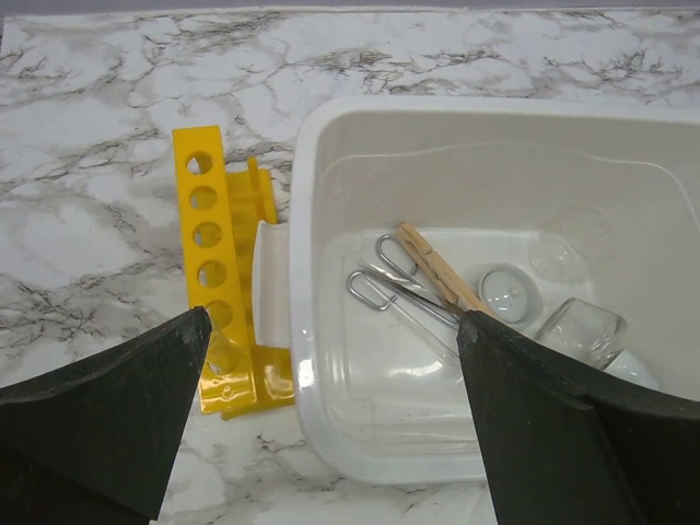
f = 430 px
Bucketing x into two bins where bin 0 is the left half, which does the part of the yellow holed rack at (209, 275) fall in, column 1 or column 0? column 0
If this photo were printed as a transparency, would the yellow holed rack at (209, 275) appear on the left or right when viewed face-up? left
